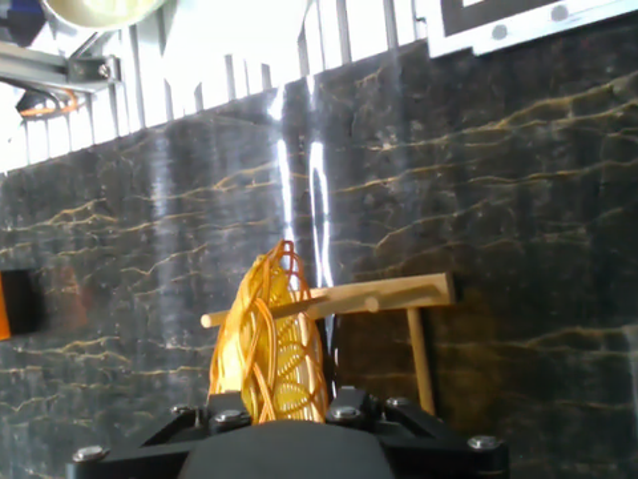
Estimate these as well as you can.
(1) What's the range from the camera to the point at column 76, row 226?
a: 652 mm
b: 381 mm
Solution: a
(2) What's the range from the camera to the point at column 136, row 198?
a: 1064 mm
b: 600 mm
c: 191 mm
d: 338 mm
Solution: b
(3) What's the range from the camera to the rack at column 406, row 292?
a: 420 mm
b: 200 mm
c: 882 mm
d: 1852 mm
Solution: a
(4) What's the range from the camera to the dish at column 271, row 346?
a: 557 mm
b: 293 mm
Solution: b
(5) What's the range from the camera to the point at column 400, row 161?
a: 444 mm
b: 800 mm
c: 137 mm
d: 247 mm
Solution: a
(6) What's the range from the camera to the point at column 529, row 172?
a: 396 mm
b: 101 mm
c: 200 mm
d: 51 mm
Solution: a
(7) How far is the point at column 96, row 431 from where the picture was taken?
a: 644 mm
b: 305 mm
Solution: a
